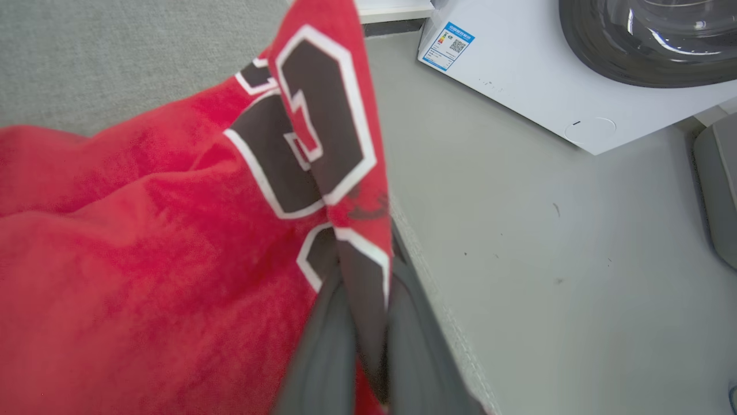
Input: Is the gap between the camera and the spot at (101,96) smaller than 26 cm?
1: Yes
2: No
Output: 1
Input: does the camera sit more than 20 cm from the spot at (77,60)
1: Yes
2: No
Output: 2
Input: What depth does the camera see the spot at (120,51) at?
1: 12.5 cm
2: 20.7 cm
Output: 1
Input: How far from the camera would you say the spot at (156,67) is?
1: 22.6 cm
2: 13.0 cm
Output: 2
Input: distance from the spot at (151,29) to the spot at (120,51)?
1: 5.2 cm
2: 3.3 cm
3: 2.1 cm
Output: 3
